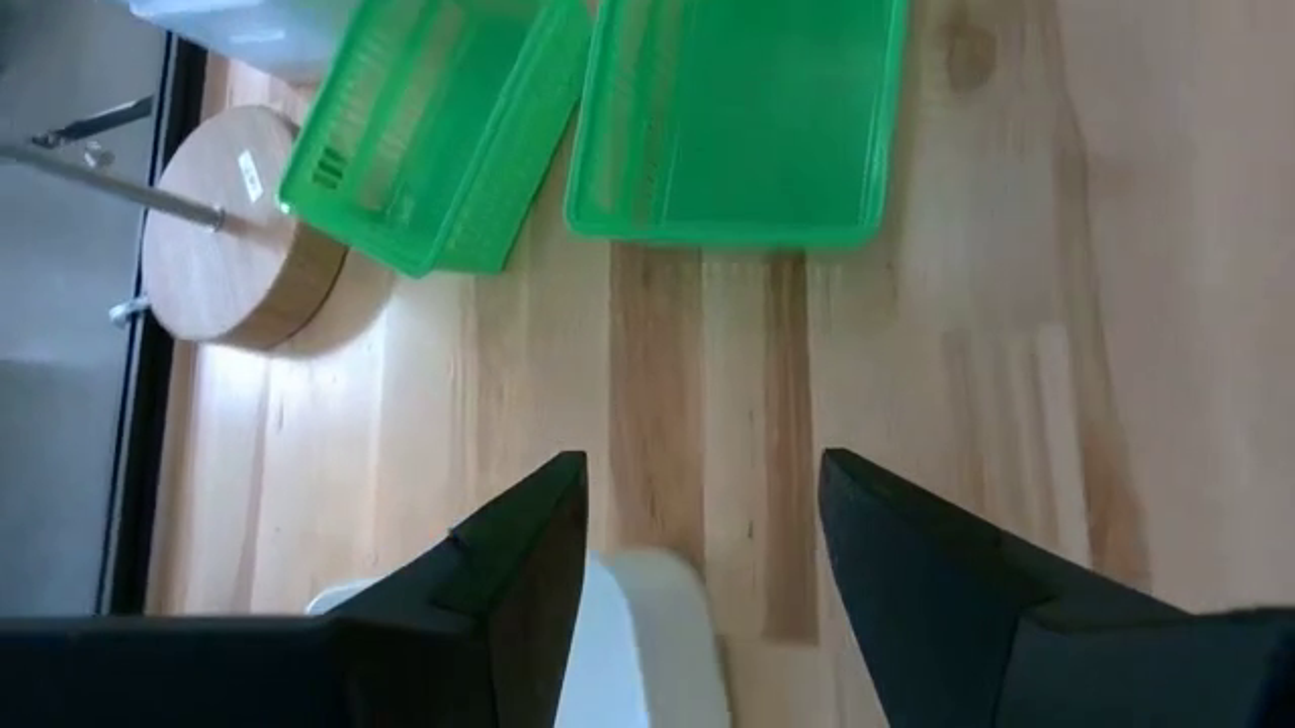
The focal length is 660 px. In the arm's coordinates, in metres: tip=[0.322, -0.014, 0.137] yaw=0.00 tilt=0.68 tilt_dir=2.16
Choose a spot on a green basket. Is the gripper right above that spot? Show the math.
Green basket: at (429, 140)
Where the gripper would land: (850, 495)
Offset right in the image: about -0.208 m
Offset up in the image: about 0.193 m
Image right, in the arm's axes = (cos(yaw), sin(yaw)) = (cos(0.00), sin(0.00)) = (1.000, 0.000)
Image up, in the arm's axes = (-sin(yaw), cos(yaw)) = (0.000, 1.000)
Move = offset right * image right + offset up * image up = -0.208 * (1.000, 0.000) + 0.193 * (0.000, 1.000) = (-0.208, 0.193) m
New position = tip + move = (0.322, -0.014) + (-0.208, 0.193) = (0.114, 0.179) m
Length of the move = sqrt((-0.208)^2 + 0.193^2) = 0.284 m
Lined up (within 0.02 m)? 0.284 >= 0.02, so no
